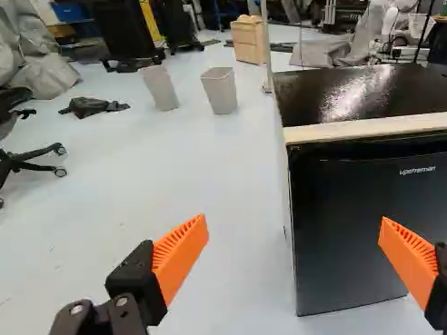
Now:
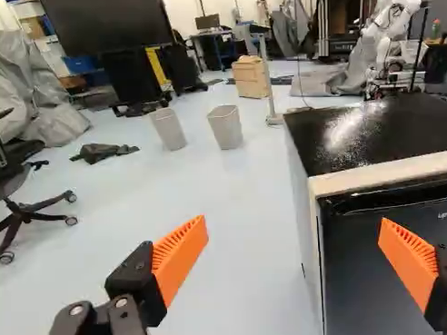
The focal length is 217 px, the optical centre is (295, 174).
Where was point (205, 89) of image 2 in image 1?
[201, 49]
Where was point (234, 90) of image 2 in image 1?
[232, 53]
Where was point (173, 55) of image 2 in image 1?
[168, 9]
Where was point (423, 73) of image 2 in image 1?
[428, 50]
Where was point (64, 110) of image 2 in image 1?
[53, 60]
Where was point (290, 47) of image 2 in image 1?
[295, 11]
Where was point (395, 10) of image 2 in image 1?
out of view
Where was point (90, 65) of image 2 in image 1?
[80, 14]
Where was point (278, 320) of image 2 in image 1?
[257, 273]
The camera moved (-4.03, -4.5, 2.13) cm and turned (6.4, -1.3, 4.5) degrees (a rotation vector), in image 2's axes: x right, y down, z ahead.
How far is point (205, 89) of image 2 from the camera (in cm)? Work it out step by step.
In image 1: (201, 49)
Lens distortion: small
Corrected for the turn = (201, 49) rotated by (-6.4, 1.3, -4.5) degrees = (204, 87)
Parallax in y = 87 - 89 = -2 px, too small to triangulate
Depth ~ 473.4 cm
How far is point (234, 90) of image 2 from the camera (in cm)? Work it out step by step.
In image 1: (232, 53)
Lens distortion: small
Corrected for the turn = (232, 53) rotated by (-6.4, 1.3, -4.5) degrees = (233, 88)
Parallax in y = 88 - 90 = -2 px, too small to triangulate
Depth ~ 441.0 cm
